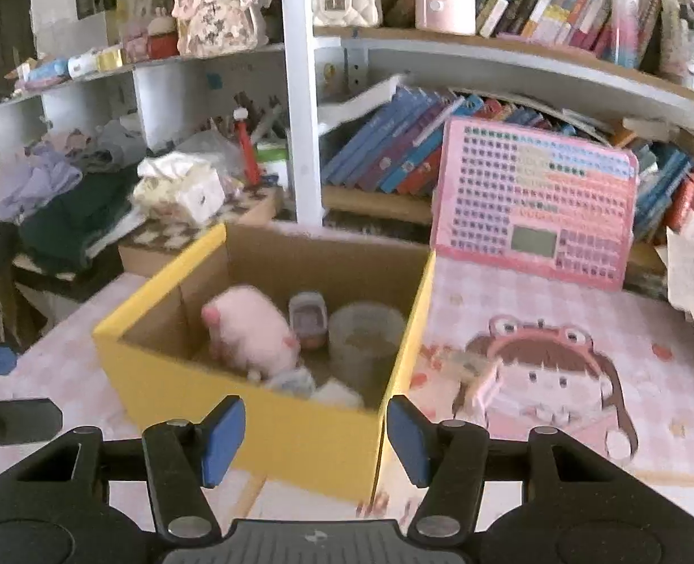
Find the depth of pixel <190, 175>. (in centimetres) Digits only. 61.1
Give me the depth of pixel <262, 381>. (in centimetres) Digits only. 39.2
Give me the range from the camera to pixel <265, 372>. (in centimetres) Digits only. 38.6
What distance separates pixel <173, 144> from the camera, in centimetres? Digits only. 87.8
